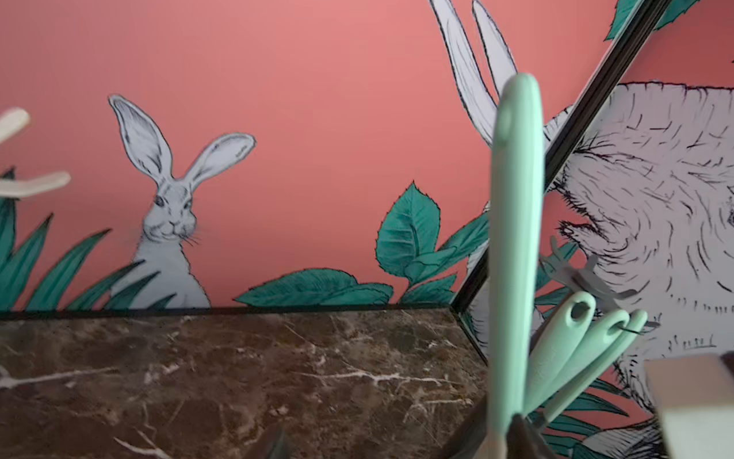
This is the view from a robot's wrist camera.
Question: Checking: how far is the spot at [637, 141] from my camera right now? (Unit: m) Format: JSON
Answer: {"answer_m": 0.671}

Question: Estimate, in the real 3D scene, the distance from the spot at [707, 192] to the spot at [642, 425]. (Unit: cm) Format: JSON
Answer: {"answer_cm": 37.8}

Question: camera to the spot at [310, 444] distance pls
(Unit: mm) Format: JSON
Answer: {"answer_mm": 535}

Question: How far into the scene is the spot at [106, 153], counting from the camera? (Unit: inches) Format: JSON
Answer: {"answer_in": 19.2}

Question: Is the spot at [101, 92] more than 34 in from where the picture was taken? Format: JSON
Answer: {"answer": false}

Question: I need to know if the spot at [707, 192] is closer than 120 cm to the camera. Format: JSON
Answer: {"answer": true}

